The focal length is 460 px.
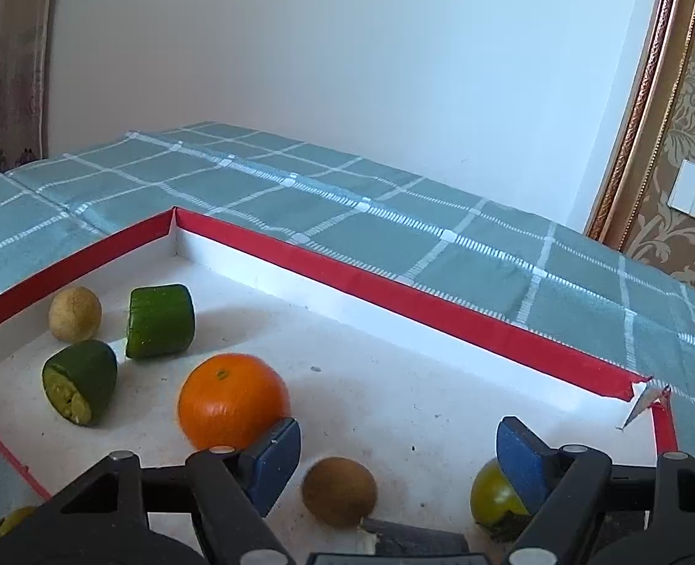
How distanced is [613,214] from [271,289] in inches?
24.48

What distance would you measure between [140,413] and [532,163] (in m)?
0.75

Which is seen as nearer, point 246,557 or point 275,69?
point 246,557

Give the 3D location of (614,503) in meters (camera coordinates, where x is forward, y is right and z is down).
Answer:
(0.074, 0.054, 0.045)

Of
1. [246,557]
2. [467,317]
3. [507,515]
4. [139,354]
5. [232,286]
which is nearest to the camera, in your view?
[246,557]

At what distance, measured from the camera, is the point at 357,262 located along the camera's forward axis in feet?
1.12

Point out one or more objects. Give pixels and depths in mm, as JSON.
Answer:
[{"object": "small brown fruit", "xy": [340, 491], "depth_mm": 146}, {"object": "orange", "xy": [234, 402], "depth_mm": 155}]

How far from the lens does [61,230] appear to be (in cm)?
31.3

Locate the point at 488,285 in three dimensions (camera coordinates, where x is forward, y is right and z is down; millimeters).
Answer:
(344, 109, 1)

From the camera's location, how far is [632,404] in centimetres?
20.6

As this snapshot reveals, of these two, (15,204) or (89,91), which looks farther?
(89,91)

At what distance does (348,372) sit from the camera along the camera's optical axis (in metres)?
0.23

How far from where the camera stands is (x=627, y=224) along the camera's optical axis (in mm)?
655

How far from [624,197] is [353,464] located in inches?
27.03

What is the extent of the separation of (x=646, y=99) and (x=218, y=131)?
65.4cm

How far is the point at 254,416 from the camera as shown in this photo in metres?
0.15

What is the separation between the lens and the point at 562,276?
15.15 inches

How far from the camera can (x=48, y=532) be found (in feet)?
0.17
